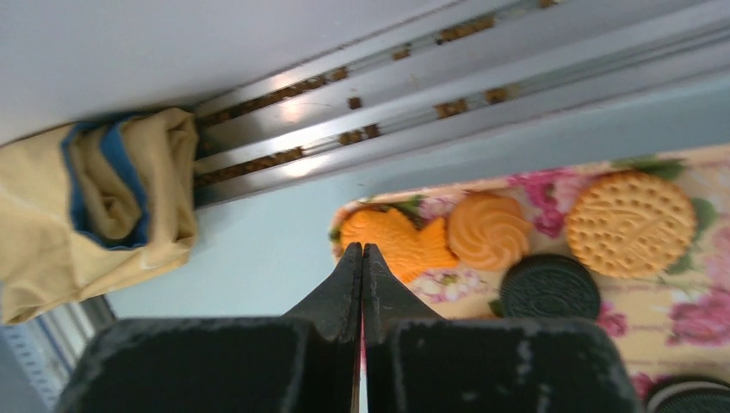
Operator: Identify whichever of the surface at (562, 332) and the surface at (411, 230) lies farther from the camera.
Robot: the surface at (411, 230)
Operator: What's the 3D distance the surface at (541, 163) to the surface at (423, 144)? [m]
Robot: 0.061 meters
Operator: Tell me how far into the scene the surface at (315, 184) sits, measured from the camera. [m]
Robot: 0.216 meters
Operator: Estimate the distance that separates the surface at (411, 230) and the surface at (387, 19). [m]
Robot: 0.123 meters
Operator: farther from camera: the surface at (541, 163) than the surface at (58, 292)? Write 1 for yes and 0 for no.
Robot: 0
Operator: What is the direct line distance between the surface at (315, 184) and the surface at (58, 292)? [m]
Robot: 0.222 meters
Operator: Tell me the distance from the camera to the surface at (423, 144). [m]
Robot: 0.207 meters
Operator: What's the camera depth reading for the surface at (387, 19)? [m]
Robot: 0.213 meters
